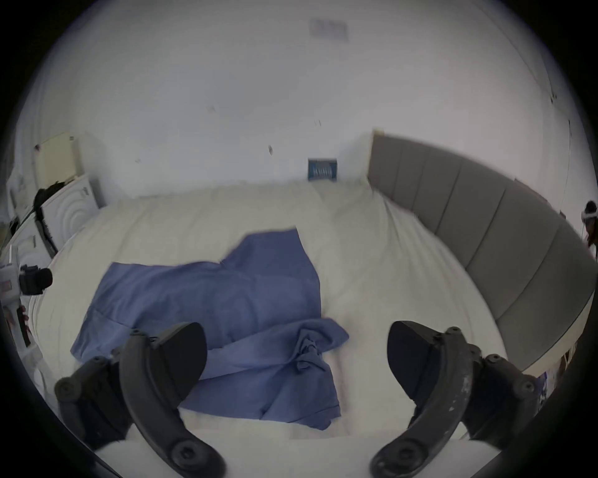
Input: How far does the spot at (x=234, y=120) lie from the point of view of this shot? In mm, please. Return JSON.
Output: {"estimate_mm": 801}
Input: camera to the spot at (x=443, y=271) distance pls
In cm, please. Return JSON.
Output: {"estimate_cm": 35.0}
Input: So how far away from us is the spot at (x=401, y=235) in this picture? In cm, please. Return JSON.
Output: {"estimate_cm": 47.9}
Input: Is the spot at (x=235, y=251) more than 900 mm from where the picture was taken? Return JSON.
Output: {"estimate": false}
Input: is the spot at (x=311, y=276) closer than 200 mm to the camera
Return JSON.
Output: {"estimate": false}
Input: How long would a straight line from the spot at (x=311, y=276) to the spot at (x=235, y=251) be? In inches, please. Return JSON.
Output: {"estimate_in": 7.6}
